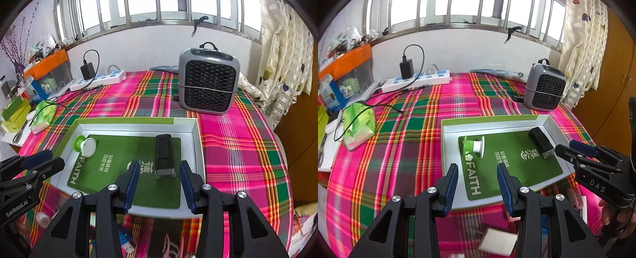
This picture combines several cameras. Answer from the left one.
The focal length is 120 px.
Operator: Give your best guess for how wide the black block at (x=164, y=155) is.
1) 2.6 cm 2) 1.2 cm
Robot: 1) 2.6 cm
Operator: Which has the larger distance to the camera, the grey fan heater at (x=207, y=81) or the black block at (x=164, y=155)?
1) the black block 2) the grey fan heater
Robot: 2) the grey fan heater
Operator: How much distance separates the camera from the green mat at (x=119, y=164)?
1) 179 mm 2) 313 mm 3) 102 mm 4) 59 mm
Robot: 1) 179 mm
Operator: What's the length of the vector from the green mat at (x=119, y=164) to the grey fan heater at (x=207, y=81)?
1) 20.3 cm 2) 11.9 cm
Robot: 1) 20.3 cm
